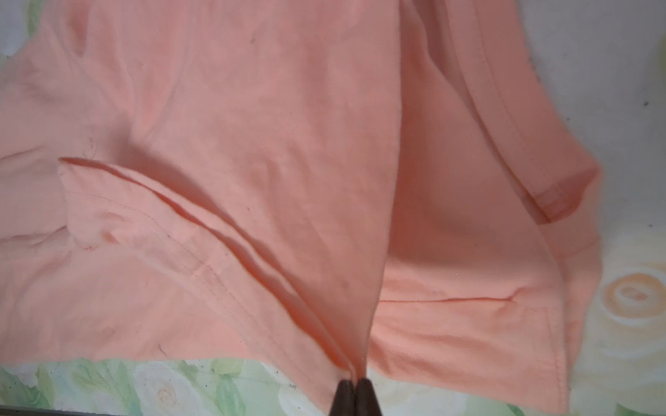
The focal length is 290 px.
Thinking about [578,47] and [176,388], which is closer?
[578,47]

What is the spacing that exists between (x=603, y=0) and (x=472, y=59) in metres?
0.046

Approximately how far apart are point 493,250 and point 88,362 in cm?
39.6

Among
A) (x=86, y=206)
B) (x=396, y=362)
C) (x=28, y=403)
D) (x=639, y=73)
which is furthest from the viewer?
(x=28, y=403)

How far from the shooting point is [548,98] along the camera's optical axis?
0.114 m

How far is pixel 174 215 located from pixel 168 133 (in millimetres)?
45

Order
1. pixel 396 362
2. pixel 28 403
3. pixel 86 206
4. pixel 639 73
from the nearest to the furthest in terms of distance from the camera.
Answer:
pixel 639 73, pixel 396 362, pixel 86 206, pixel 28 403

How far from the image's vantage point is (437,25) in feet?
0.399

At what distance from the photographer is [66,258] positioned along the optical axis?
0.852 feet

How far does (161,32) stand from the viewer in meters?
0.174

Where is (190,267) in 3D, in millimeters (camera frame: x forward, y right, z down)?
(182, -86, 35)

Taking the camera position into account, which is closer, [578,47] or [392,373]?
[578,47]

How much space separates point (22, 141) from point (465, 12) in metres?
0.318

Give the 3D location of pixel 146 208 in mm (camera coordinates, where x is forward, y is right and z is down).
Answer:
(188, -114, 1)

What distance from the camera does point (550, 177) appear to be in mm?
114

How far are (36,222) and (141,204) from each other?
0.500ft

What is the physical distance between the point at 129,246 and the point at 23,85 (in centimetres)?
13.5

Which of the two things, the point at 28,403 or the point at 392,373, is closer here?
the point at 392,373

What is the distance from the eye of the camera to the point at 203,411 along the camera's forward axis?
0.825 feet

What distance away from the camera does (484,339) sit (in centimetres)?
13.4

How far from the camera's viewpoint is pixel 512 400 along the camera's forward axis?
5.28 inches

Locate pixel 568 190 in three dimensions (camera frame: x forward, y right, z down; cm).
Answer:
(11.1, 9.6, -0.6)

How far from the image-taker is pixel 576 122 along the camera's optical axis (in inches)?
4.40
